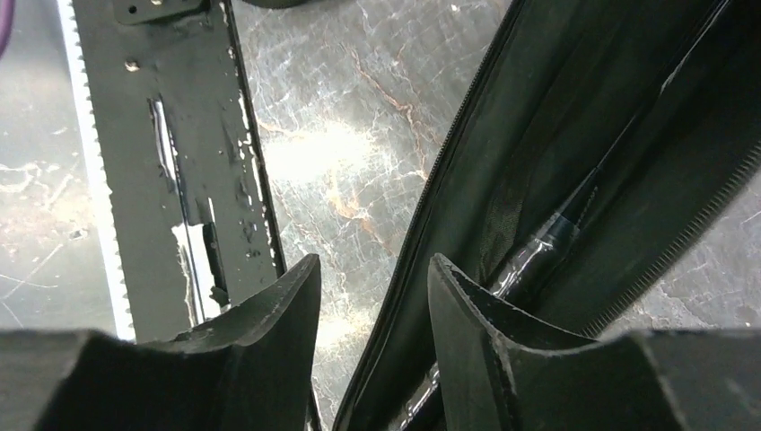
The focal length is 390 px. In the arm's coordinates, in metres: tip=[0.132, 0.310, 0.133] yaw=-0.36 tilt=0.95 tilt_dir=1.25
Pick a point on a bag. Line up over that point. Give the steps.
Bag: pixel (614, 96)
Where the gripper would land: (385, 250)
Gap right in the picture ≈ 0.139 m
Gap up in the picture ≈ 0.095 m
Picture right, in the arm's axes = (cos(yaw), sin(yaw)) = (cos(-0.36), sin(-0.36)) = (0.936, -0.352)
Picture up, in the arm's axes = (-sin(yaw), cos(yaw)) = (0.352, 0.936)
Move = gap right × picture right + gap up × picture up = 0.139 × (0.936, -0.352) + 0.095 × (0.352, 0.936) = (0.164, 0.040) m
New position = tip + move = (0.132, 0.310) + (0.164, 0.040) = (0.296, 0.350) m
Distance to move = √(0.164² + 0.040²) = 0.169 m
Lined up to begin with (within 0.02 m)? 0.169 ≥ 0.02, so no
